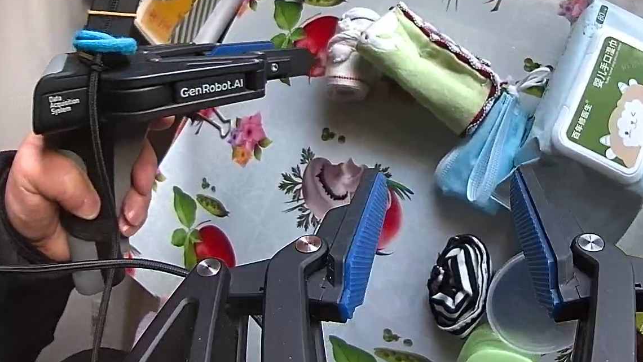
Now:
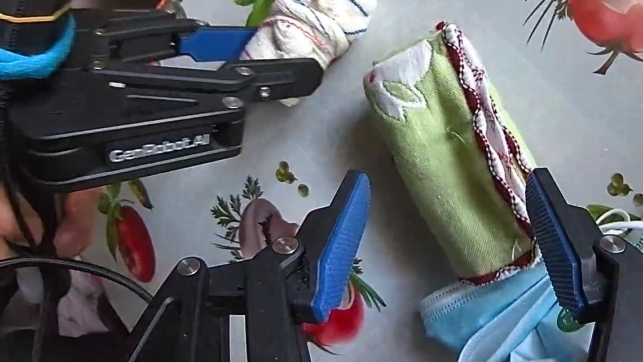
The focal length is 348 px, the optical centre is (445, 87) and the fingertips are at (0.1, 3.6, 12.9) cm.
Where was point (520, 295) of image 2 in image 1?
[491, 128]
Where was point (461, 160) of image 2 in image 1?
[433, 57]
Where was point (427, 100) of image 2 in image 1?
[402, 37]
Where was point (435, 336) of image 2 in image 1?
[449, 189]
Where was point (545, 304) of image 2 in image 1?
[507, 127]
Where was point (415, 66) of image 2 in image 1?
[390, 24]
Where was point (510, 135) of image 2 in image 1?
[454, 40]
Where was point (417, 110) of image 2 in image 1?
[400, 42]
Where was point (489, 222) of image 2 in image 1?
[463, 79]
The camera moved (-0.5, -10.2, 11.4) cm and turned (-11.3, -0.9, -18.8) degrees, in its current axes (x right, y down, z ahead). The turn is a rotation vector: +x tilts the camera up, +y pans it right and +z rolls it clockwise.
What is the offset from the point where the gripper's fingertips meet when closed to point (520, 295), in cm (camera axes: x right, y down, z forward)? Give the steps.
Match in image 1: (491, 128)
Lens distortion: too large to triangulate
Estimated depth ≈ 13.7 cm
Right of the camera ≈ 3.5 cm
Down from the camera ≈ 9.6 cm
Offset = (right, down, depth) − fingertips = (3.5, 9.6, 13.7) − (0.1, 3.6, 12.9) = (3.4, 6.0, 0.8) cm
If I closed now, would that point be between the fingertips? no
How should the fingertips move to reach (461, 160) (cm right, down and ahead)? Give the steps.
Match in image 1: (433, 57)
Lens distortion: small
Corrected for the turn = (433, 57) rotated by (11.3, 0.9, 18.8) degrees = (460, -14)
Disparity in y = -14 − 160 = -174 px
Pixels from centre = -14 − 87 = -101 px
Depth = (focal length × move down − pixels from centre × move ahead) / disparity = (348 × (-10.2) − (-101) × 11.4) / (-174) = (-3549.6 − (-1151.4)) / (-174) = -2398.2 / (-174) = 13.8 cm
Right of the camera = (x − centre x) × depth / focal length = (461 − 445) × 13.8 / 348 = 0.6 cm
Down from the camera = (y − centre y) × depth / focal length = (160 − 87) × 13.8 / 348 = 2.9 cm
Offset = (right, down, depth) − fingertips = (0.6, 2.9, 13.8) − (0.1, 3.6, 12.9) = (0.5, -0.7, 0.9) cm
If I closed now, would that point be between the fingertips? maybe
